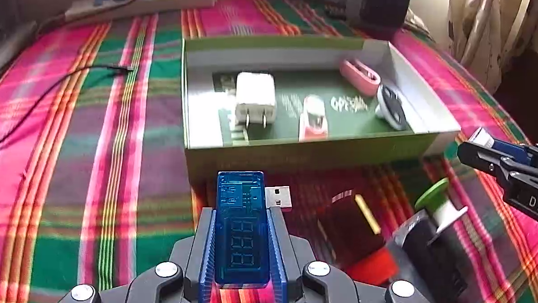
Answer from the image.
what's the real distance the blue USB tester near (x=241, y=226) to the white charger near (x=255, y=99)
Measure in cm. 13.3
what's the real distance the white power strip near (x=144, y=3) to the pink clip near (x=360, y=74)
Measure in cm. 34.5
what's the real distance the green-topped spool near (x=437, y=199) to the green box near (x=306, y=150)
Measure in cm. 10.5
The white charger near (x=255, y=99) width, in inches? 1.3
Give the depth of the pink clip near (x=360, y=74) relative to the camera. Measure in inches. 10.4
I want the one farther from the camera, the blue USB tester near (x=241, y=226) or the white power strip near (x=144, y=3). white power strip
